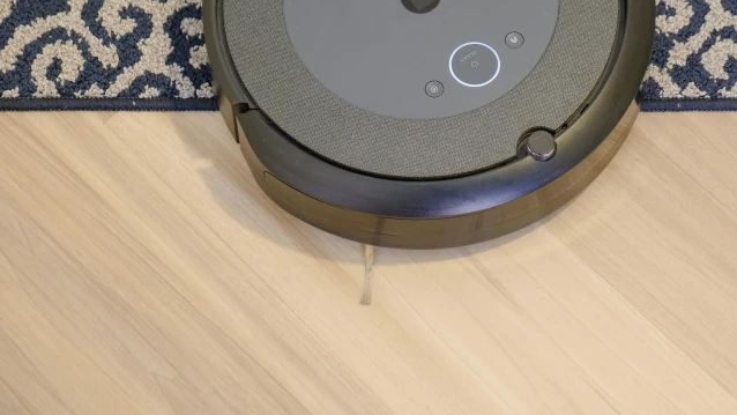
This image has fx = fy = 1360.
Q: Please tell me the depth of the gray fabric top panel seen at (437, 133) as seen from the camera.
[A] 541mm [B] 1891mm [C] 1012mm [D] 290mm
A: [C] 1012mm
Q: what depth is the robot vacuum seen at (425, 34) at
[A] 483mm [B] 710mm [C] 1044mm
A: [C] 1044mm
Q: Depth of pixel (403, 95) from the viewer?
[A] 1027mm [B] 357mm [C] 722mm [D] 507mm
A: [A] 1027mm
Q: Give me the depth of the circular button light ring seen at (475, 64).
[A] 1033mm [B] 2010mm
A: [A] 1033mm
